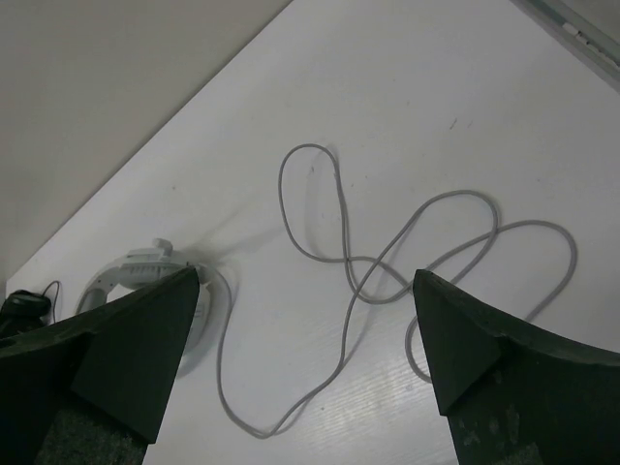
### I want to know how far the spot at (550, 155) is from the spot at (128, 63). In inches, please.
Roughly 23.4 in.

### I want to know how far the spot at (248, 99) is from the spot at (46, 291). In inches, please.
Roughly 23.3 in.

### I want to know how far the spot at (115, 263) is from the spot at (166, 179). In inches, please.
Roughly 7.2 in.

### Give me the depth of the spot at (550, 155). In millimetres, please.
Close to 352 mm.

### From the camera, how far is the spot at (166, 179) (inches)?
Depth: 25.9 in.

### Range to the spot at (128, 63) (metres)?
Estimated at 0.586 m.

